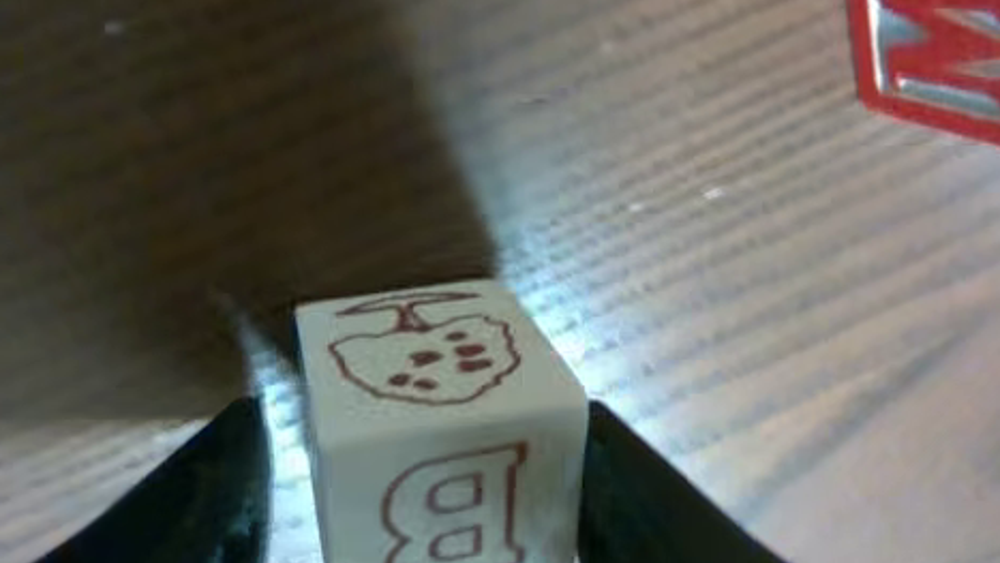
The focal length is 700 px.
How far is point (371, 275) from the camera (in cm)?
10.0
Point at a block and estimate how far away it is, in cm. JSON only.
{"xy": [448, 405], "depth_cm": 7.9}
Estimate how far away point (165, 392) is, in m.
0.098
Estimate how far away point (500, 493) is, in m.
0.080
